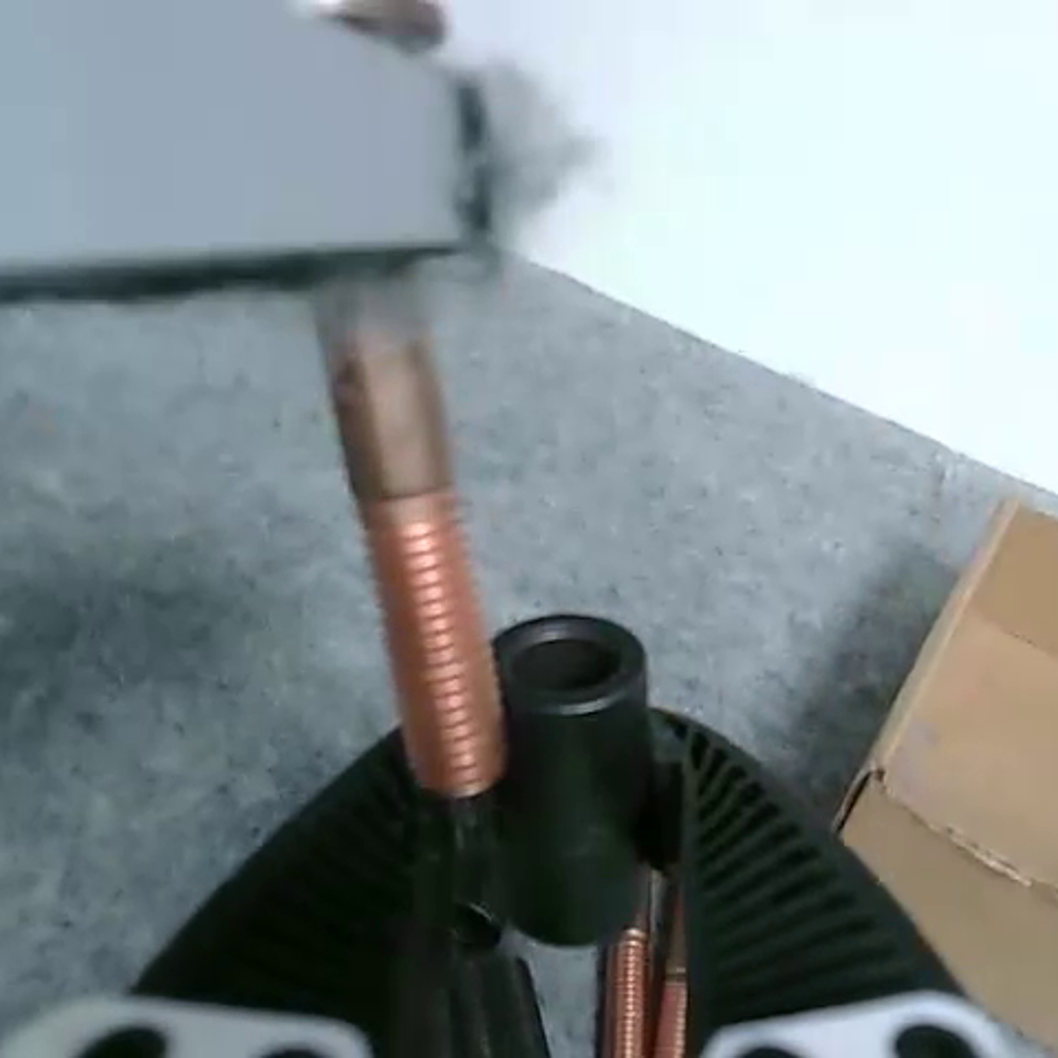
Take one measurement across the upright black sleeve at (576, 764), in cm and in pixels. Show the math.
Actual span: about 4.0 cm
Opposite edges: (570, 617), (585, 945)
Span in pixels = sqrt((585 - 570)^2 + (945 - 617)^2) = 328 px
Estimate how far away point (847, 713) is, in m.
0.31
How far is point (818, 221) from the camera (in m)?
0.46
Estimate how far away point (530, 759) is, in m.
0.11
